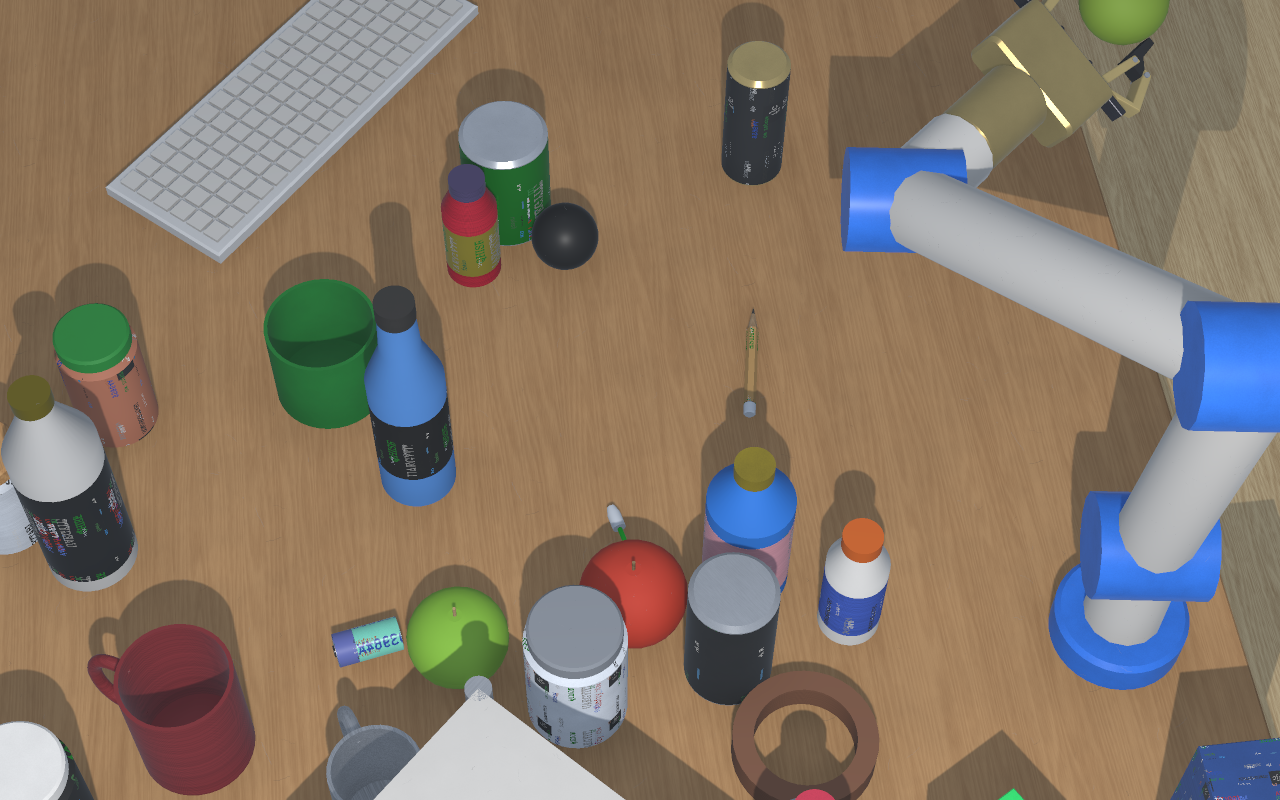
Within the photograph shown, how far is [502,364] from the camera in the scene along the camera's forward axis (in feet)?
5.860

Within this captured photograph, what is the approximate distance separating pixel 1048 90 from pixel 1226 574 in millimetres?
928

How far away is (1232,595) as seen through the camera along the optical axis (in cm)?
236.4

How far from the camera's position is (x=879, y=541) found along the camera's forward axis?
5.091 feet

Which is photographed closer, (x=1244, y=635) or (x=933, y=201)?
(x=933, y=201)

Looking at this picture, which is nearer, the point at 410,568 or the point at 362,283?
the point at 410,568

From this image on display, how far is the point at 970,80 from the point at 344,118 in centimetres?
56.6

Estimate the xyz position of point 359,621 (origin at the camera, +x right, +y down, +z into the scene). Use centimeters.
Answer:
(-21.4, 16.9, 165.2)

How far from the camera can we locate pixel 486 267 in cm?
181.3

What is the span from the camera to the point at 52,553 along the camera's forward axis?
63.90 inches

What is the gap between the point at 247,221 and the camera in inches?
72.82

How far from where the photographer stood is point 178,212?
1.851m

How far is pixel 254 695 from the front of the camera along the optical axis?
1617 millimetres

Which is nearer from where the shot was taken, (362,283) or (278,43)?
(362,283)

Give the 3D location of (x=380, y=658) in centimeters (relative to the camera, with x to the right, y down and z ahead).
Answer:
(-19.6, 19.5, 163.5)

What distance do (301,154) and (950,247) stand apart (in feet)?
2.159

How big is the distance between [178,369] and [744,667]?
55.0cm
